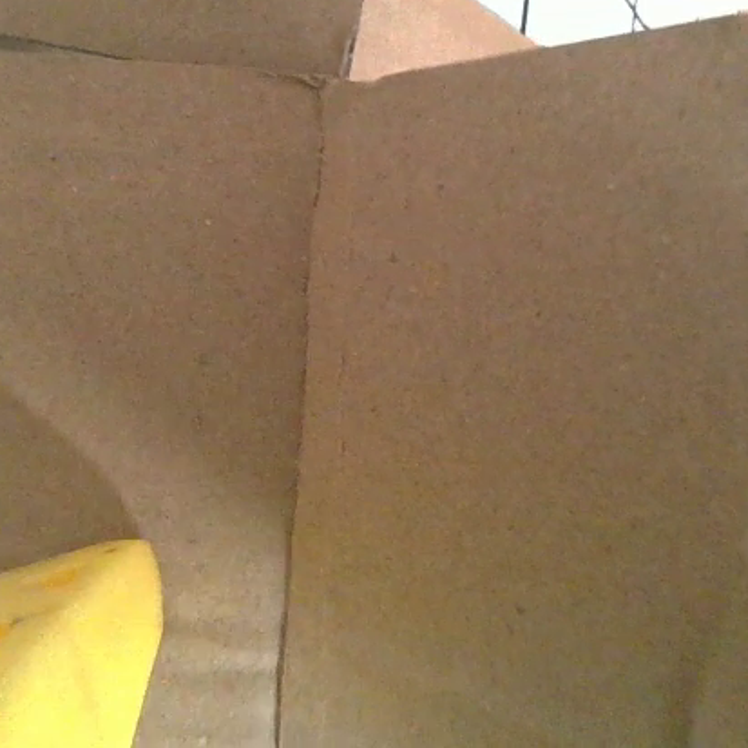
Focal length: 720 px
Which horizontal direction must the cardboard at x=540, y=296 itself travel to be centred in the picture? left
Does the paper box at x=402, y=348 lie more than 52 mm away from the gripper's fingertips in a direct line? Nope
